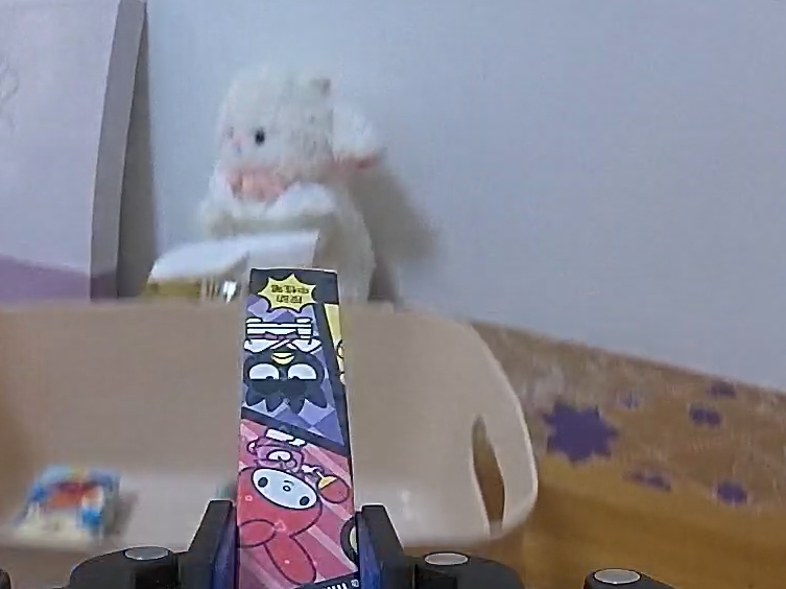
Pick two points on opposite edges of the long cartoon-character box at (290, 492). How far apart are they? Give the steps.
Real span ≈ 2.0 cm
Edges: (236, 495), (353, 489)
Apparent span = √((353 - 236)² + (495 - 489)²) = 117 px
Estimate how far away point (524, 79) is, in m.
0.613
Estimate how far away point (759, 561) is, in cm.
39.8
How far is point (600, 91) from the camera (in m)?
0.583
